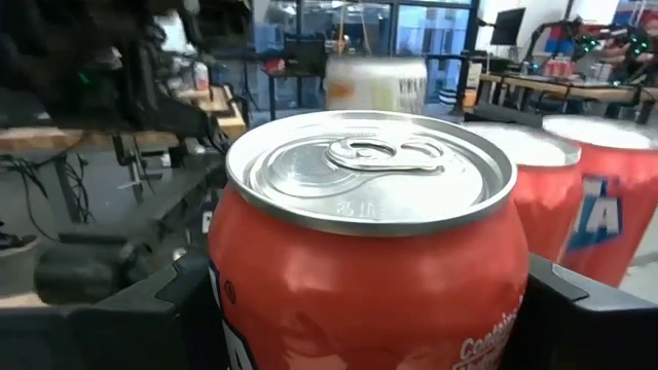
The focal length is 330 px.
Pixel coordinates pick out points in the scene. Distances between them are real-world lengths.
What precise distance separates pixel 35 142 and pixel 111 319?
1.382 m

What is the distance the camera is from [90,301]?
25.8cm

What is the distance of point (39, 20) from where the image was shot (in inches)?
6.39

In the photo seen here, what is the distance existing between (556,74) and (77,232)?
3.344 metres

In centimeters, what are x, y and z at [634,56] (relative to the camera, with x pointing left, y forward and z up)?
(-234.0, 252.0, 94.8)

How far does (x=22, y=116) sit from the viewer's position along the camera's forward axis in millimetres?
220

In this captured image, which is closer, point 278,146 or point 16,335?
point 16,335

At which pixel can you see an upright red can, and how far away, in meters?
[371,256], 0.058 meters

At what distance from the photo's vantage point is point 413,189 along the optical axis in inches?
2.74

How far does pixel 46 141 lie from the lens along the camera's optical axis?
107.6 cm

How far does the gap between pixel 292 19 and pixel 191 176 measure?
13.018 feet

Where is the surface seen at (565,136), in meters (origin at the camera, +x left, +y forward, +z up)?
(-0.121, 0.168, 0.023)

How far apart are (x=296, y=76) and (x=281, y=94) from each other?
0.374 meters

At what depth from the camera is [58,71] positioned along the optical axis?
7.99 inches

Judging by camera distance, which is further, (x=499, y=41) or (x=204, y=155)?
(x=499, y=41)

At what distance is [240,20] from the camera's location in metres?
0.220

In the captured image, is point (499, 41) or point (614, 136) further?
point (499, 41)

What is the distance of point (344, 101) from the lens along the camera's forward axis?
0.177m
